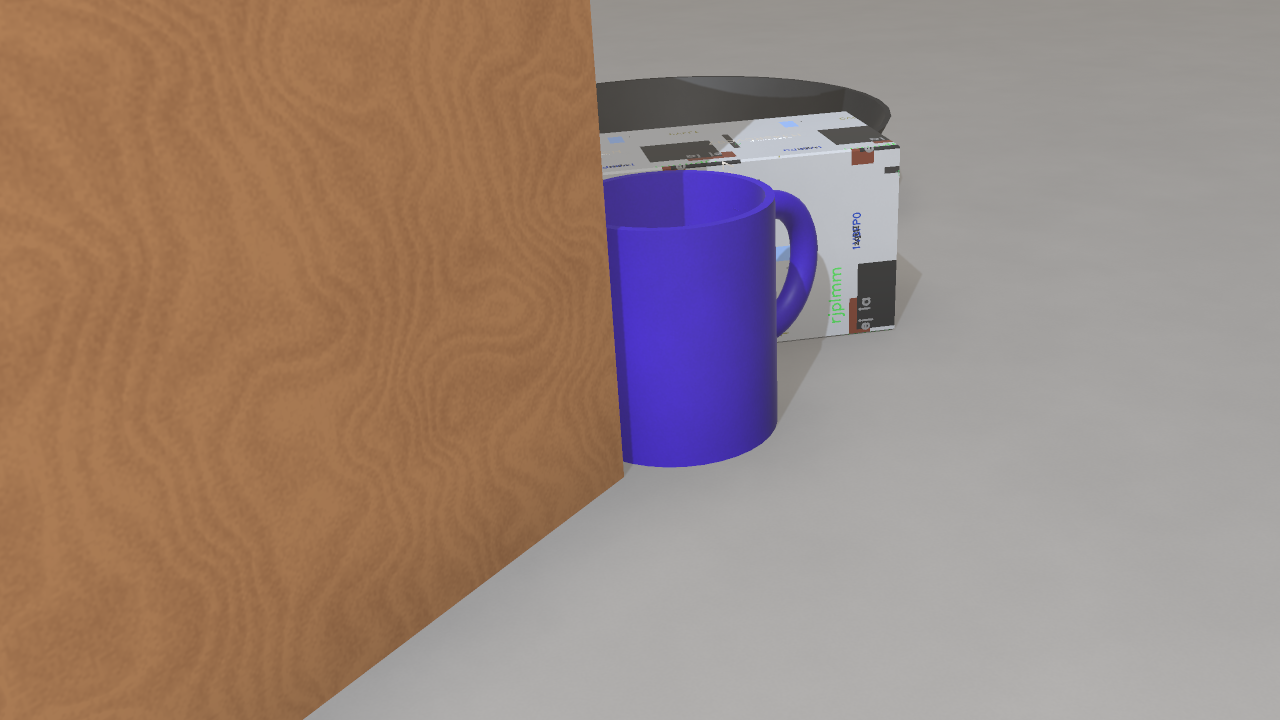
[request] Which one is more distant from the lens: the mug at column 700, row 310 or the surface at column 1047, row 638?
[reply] the mug at column 700, row 310
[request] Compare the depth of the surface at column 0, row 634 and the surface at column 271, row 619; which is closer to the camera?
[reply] the surface at column 0, row 634
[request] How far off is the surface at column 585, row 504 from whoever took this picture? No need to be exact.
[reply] 352 mm
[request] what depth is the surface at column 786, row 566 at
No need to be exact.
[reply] 317 mm
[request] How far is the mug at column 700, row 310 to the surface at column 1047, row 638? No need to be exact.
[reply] 133 mm
